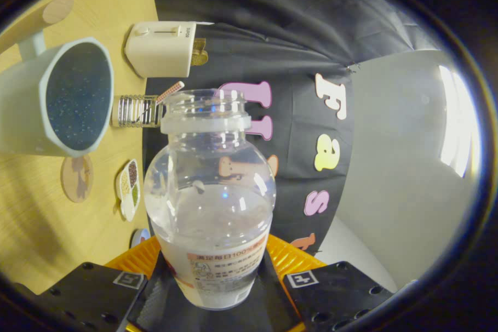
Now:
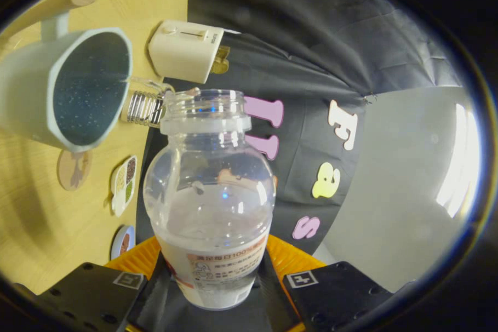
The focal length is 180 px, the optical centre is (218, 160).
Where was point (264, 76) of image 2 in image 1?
[244, 61]
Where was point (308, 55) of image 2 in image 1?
[283, 33]
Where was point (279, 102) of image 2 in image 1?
[265, 83]
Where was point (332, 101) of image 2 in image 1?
[317, 75]
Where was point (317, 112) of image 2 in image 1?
[304, 87]
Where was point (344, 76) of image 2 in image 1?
[323, 49]
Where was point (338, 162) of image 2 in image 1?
[335, 133]
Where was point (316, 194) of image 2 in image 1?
[319, 167]
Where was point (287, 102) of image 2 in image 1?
[273, 82]
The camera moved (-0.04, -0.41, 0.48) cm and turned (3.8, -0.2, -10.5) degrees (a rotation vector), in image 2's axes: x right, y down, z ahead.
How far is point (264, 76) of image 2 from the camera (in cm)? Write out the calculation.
In image 1: (244, 61)
Lens distortion: too large to triangulate
Estimated depth ≈ 82.8 cm
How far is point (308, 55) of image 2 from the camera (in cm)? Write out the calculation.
In image 1: (283, 33)
Lens distortion: too large to triangulate
Estimated depth ≈ 79.1 cm
